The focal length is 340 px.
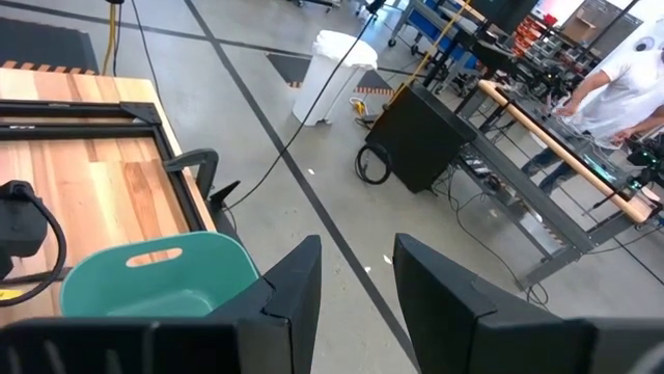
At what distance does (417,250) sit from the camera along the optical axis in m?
0.092

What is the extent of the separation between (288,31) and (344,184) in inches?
84.84

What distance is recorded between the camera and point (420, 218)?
2341mm

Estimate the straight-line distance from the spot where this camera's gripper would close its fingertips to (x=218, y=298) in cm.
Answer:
41.3

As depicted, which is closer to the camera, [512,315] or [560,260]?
[512,315]

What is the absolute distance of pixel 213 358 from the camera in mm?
36

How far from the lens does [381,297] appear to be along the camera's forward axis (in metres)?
1.726

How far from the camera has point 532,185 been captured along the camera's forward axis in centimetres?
215.8

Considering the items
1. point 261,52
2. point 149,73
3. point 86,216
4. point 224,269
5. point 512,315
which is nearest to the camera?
point 512,315

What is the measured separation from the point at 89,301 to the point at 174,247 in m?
0.101

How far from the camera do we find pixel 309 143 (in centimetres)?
234.2

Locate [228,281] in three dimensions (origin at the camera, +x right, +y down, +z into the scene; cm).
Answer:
(-13.2, 12.0, 44.2)

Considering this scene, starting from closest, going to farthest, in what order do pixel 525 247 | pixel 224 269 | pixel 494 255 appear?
pixel 224 269
pixel 494 255
pixel 525 247

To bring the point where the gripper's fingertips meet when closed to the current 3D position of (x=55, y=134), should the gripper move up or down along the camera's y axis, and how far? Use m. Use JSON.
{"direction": "up", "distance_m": 0.107}

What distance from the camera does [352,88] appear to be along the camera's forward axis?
244.9 cm

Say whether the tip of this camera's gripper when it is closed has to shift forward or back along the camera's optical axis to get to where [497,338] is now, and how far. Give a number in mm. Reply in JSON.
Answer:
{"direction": "back", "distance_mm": 55}

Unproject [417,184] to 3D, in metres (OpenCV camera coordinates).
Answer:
(0.650, -0.037, 2.472)

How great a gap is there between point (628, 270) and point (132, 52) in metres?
4.668

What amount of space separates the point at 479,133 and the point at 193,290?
2278mm

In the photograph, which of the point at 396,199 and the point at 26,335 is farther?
the point at 396,199

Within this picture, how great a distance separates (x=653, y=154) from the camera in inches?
81.24

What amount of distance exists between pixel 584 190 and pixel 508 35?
1.487 m

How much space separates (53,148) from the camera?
528 mm

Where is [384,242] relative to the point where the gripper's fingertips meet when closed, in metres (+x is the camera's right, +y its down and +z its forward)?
(0.320, 0.299, 1.906)

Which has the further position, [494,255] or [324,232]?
[494,255]

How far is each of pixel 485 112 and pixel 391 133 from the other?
2.864ft

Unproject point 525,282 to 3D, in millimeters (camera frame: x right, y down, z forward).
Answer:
(1373, 646, 2333)
